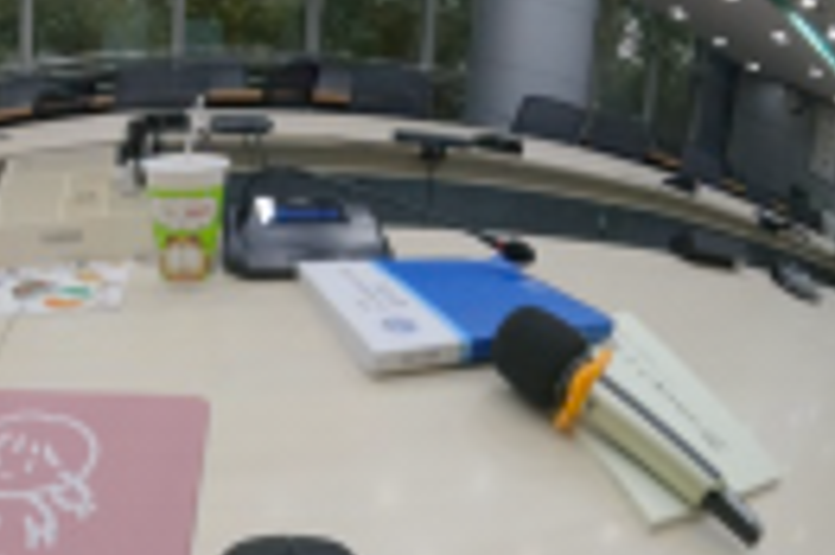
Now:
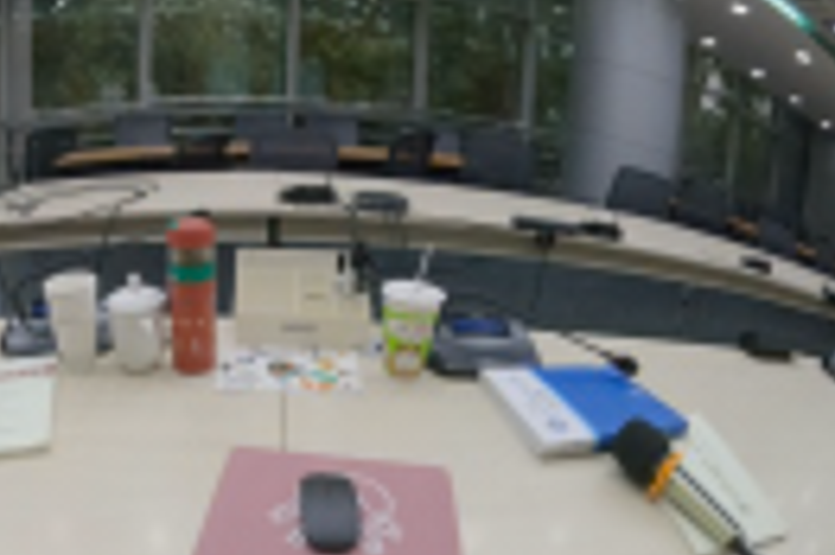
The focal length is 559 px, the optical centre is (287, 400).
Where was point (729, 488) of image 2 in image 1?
[688, 413]
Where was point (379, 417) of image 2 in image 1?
[131, 335]
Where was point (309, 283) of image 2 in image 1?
[81, 183]
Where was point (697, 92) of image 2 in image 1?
[613, 39]
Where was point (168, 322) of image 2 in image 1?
out of view
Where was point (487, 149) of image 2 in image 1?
[384, 89]
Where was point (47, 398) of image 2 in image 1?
out of view
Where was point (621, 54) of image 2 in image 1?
out of view
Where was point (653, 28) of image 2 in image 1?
out of view
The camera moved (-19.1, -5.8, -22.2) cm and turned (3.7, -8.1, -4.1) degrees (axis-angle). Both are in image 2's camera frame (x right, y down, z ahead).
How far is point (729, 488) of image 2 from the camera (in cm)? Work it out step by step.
Same point in image 1: (688, 413)
Lens distortion: too large to triangulate
Estimated depth ≈ 58.6 cm
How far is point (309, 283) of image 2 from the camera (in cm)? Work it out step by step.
Same point in image 1: (81, 183)
Lens distortion: too large to triangulate
Estimated depth ≈ 93.6 cm
